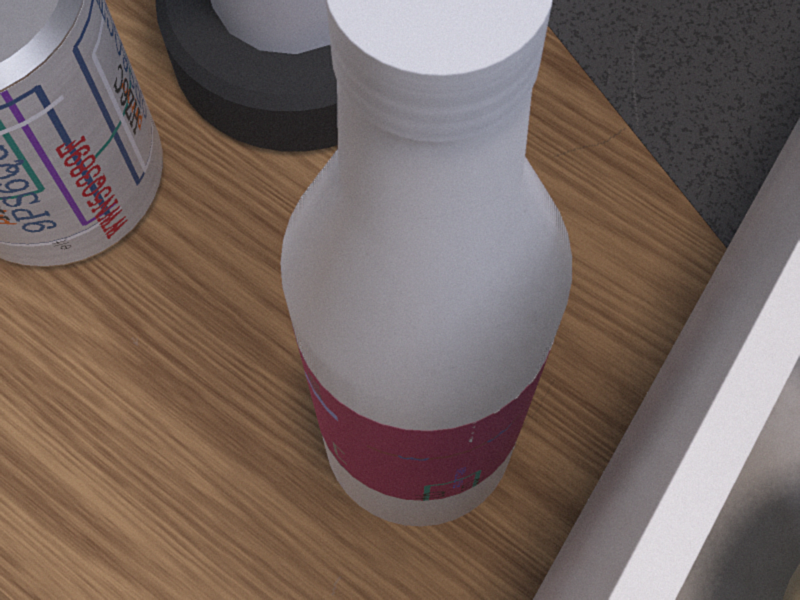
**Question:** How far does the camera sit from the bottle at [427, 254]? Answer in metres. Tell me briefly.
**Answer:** About 0.192 m.

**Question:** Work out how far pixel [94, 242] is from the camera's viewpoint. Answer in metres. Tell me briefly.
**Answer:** About 0.373 m.

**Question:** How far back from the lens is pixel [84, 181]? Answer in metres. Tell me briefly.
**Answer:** Maybe 0.342 m.

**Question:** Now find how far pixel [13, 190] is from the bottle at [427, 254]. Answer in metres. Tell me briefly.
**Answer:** 0.181 m

